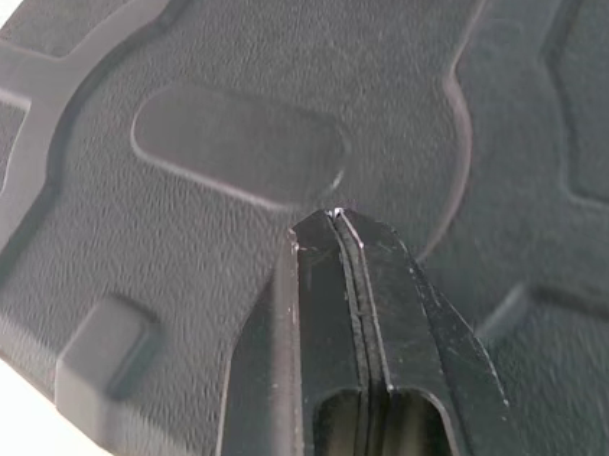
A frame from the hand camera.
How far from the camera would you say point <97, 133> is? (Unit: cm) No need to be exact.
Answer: I'd estimate 16 centimetres.
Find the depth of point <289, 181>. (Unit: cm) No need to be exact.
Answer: 12 centimetres or so.
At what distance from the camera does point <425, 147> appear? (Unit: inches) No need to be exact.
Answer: Depth: 5 inches.
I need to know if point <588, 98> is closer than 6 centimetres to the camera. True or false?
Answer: false
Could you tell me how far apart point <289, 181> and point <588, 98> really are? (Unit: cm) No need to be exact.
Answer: The distance is about 6 centimetres.
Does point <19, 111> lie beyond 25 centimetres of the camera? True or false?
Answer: false
